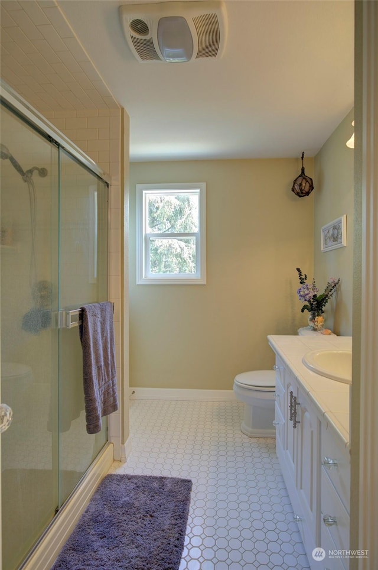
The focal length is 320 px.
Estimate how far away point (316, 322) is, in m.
2.53
